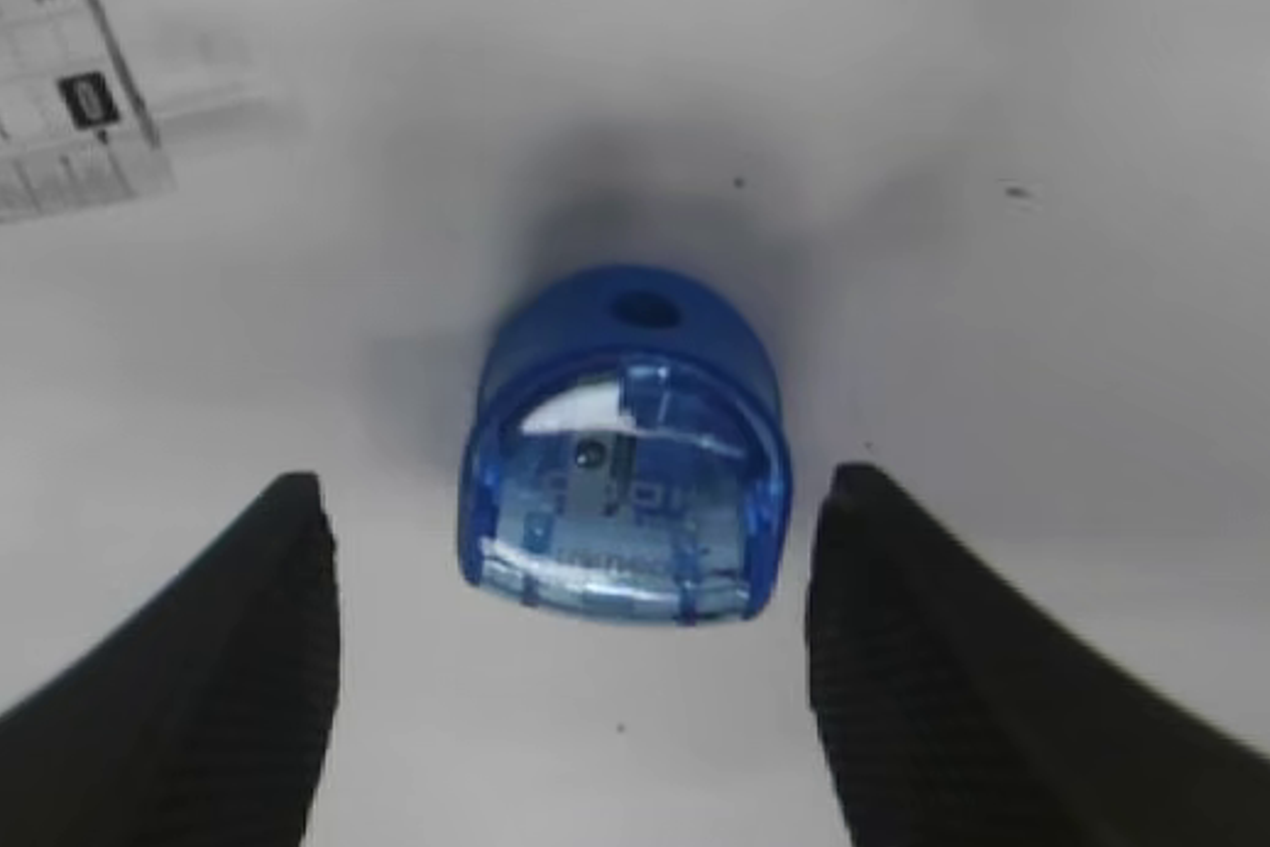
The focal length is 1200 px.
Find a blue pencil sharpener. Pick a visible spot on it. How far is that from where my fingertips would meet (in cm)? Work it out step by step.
Where the fingertips would meet: pixel (566, 508), depth ~ 12.1 cm
Blue pencil sharpener: pixel (625, 483), depth ~ 12.5 cm
Ahead = object depth - fingertip depth = 12.5 - 12.1 = 0.4 cm
Right of the fingertips ~ 0.6 cm
Down from the fingertips ~ -0.2 cm
Distance = sqrt(ahead**2 + right**2 + down**2) = sqrt(0.4**2 + 0.6**2 + (-0.2)**2) = 0.7 cm
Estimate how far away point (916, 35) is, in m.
0.122
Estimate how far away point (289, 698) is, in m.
0.102
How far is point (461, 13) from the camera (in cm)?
12.3
